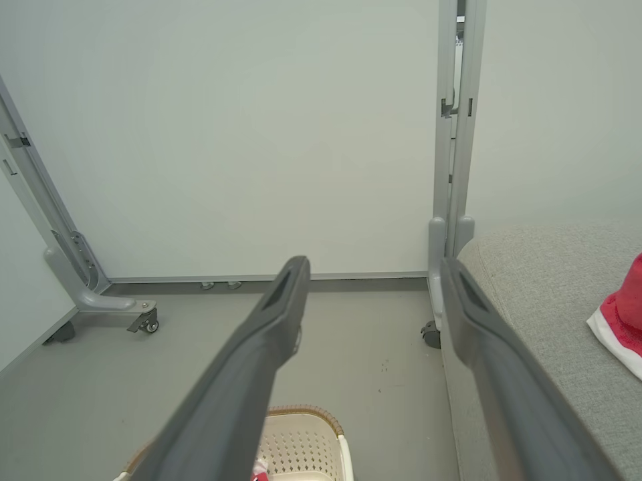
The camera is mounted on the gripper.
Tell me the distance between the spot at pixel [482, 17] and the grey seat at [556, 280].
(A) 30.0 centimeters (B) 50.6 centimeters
B
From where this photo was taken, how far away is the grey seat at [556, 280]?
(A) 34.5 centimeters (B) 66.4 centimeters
A
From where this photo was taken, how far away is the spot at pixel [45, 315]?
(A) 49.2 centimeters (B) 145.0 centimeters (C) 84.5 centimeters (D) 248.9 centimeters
C
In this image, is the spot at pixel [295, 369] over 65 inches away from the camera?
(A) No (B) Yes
A
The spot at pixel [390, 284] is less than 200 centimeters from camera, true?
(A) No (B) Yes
B
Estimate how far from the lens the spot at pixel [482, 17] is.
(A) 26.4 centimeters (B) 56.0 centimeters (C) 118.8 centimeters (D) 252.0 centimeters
B
